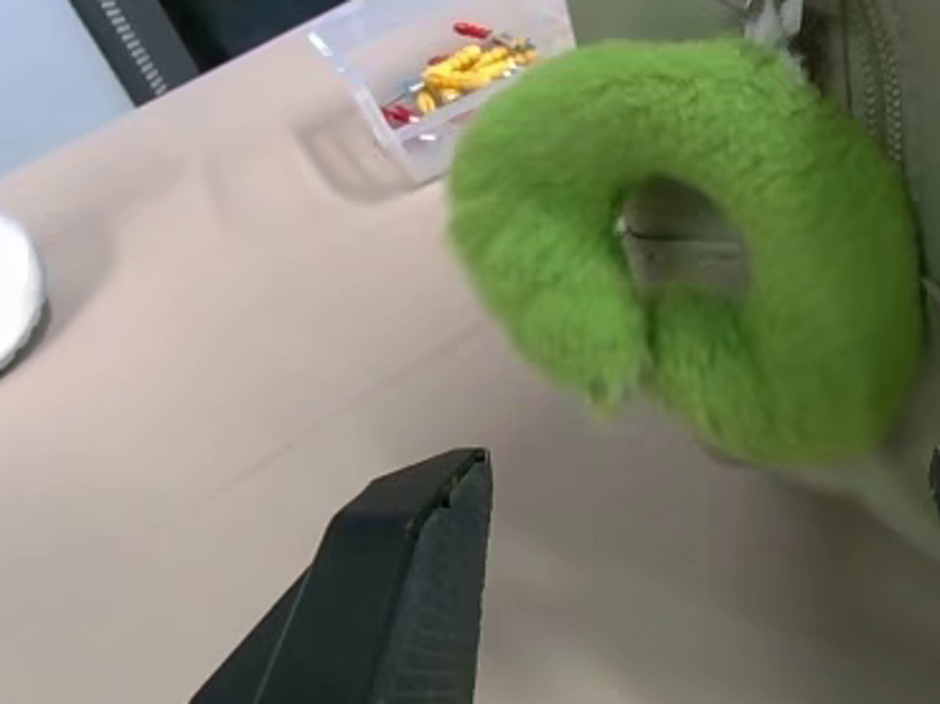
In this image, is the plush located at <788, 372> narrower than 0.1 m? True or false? true
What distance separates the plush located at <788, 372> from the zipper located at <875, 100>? ~0.035 m
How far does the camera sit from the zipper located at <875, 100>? ~0.120 m
